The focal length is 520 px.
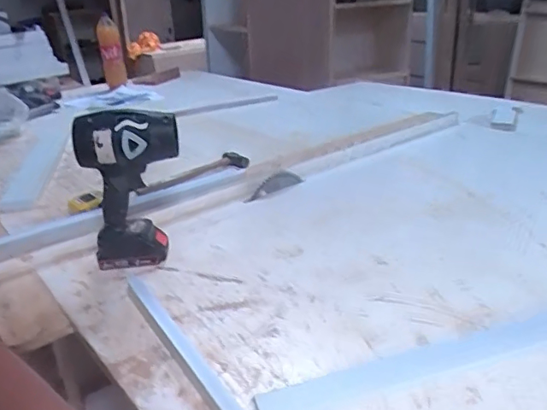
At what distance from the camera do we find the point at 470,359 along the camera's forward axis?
604 mm

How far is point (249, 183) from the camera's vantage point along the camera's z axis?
3.695 ft

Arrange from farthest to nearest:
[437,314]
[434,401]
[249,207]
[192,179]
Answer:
[192,179], [249,207], [437,314], [434,401]

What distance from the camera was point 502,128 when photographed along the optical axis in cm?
148.4

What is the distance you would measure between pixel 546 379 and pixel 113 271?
2.080 ft

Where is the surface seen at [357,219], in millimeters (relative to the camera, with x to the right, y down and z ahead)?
(165, 29, 1020)

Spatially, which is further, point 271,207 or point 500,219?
point 271,207

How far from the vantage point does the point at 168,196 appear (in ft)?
3.652

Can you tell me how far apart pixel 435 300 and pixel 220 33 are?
2129mm

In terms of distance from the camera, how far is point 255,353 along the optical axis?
2.132ft

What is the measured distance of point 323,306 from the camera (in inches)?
28.96

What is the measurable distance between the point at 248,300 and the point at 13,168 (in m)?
0.987

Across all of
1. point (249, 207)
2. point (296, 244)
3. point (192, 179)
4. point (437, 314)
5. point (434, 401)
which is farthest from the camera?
point (192, 179)

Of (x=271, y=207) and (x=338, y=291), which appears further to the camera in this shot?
(x=271, y=207)

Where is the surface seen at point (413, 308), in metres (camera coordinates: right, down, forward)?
(0.193, 0.143, 0.717)

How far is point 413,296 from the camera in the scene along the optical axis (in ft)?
2.435

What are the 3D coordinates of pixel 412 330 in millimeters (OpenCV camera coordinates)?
(181, 163, 678)

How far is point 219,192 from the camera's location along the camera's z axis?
1.119m

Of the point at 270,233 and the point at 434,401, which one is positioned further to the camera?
the point at 270,233

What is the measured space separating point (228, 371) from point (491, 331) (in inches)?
12.99

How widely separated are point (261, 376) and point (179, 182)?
65.1 cm

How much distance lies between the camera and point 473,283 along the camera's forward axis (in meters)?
0.754

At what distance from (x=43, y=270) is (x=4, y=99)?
1.095 metres
